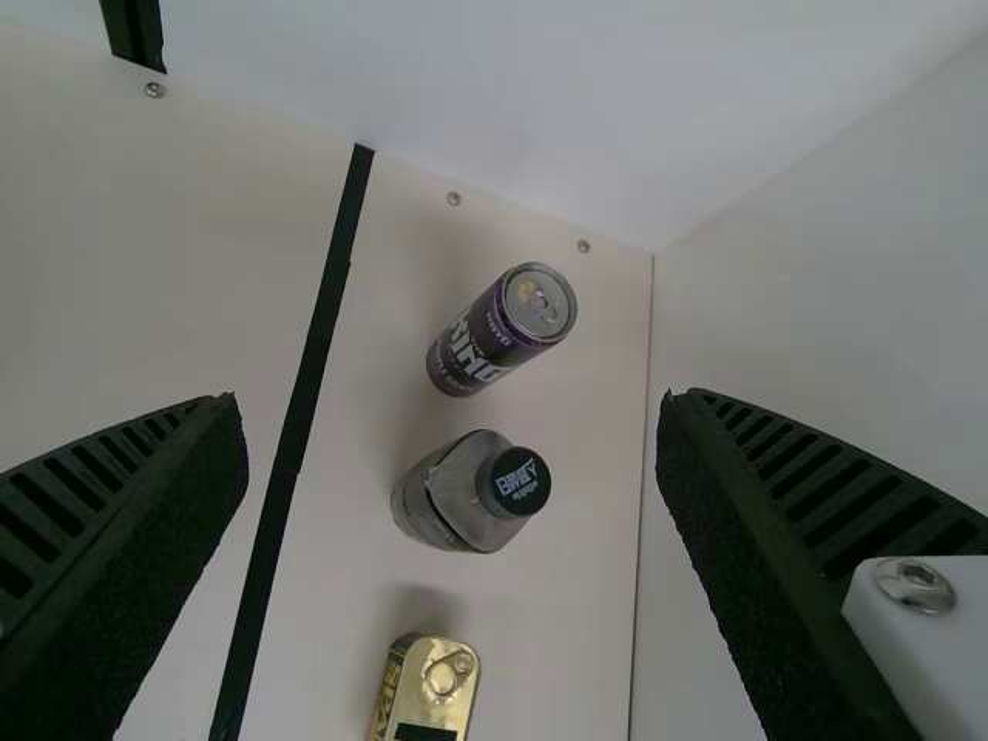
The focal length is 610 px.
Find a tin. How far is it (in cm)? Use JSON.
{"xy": [425, 690], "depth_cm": 39.6}
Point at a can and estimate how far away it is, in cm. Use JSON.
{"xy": [502, 328], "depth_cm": 38.4}
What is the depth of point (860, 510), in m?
0.077
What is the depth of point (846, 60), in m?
0.408
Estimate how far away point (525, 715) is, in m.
0.464
